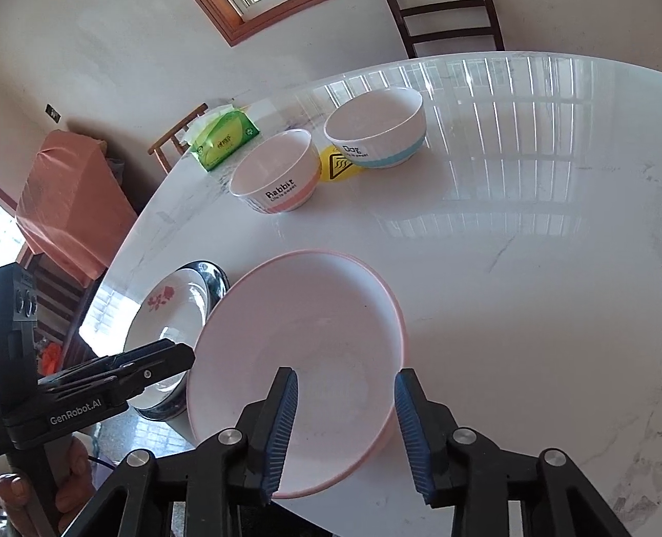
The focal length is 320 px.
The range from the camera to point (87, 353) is 1826mm.
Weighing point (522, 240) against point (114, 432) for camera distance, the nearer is point (522, 240).
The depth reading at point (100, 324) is 518mm.
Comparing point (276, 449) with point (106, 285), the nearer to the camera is point (276, 449).
